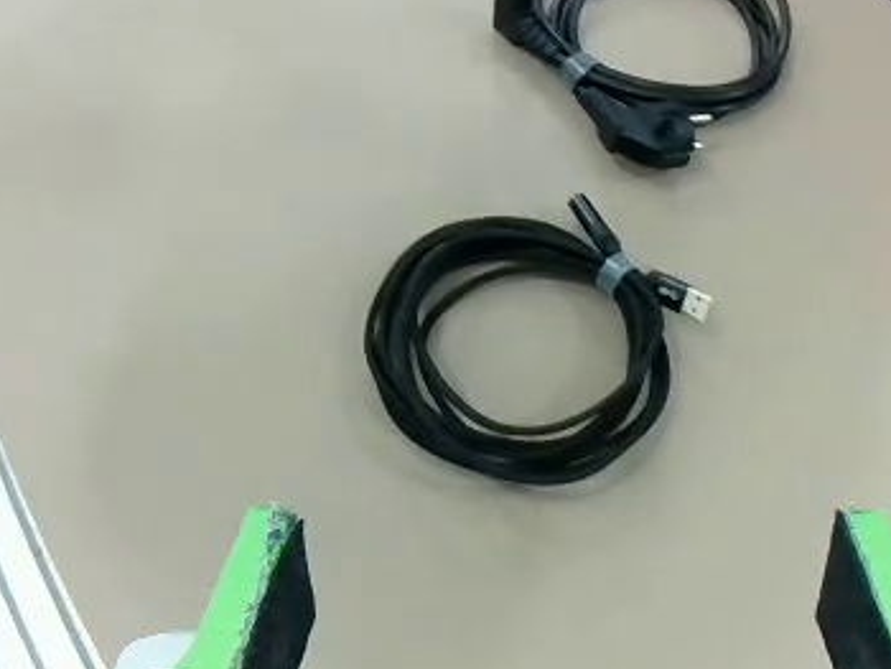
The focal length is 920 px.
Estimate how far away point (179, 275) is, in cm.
42.5
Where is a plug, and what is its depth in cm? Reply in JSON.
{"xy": [645, 136], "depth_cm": 45.2}
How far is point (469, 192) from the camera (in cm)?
45.9
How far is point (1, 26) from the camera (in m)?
0.48
